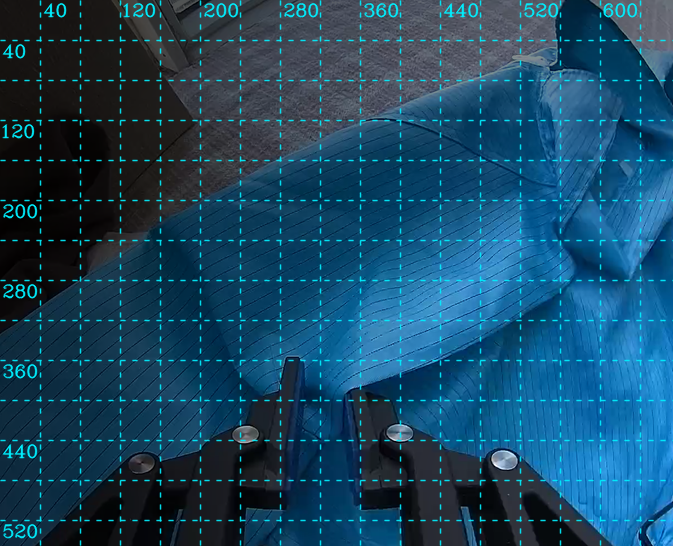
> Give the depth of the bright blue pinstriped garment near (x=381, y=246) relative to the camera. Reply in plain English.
The camera is separated from the bright blue pinstriped garment near (x=381, y=246) by 12.6 centimetres.
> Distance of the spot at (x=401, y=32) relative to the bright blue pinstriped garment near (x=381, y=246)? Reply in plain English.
The bright blue pinstriped garment near (x=381, y=246) and the spot at (x=401, y=32) are 21.7 centimetres apart.
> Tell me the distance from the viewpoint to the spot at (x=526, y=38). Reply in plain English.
The camera is separated from the spot at (x=526, y=38) by 22.5 centimetres.
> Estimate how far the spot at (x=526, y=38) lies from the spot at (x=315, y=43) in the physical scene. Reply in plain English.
The distance of the spot at (x=315, y=43) from the spot at (x=526, y=38) is about 19.8 centimetres.
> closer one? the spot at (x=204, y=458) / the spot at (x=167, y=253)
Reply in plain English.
In this photo, of the spot at (x=204, y=458) and the spot at (x=167, y=253), the one closer to the camera is the spot at (x=204, y=458).
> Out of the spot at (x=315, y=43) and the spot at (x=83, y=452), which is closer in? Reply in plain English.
Of the spot at (x=315, y=43) and the spot at (x=83, y=452), the one in front from the camera's view is the spot at (x=83, y=452).
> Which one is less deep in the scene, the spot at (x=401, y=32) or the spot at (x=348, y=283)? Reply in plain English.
The nearer to the camera, of the spot at (x=401, y=32) and the spot at (x=348, y=283), is the spot at (x=348, y=283).
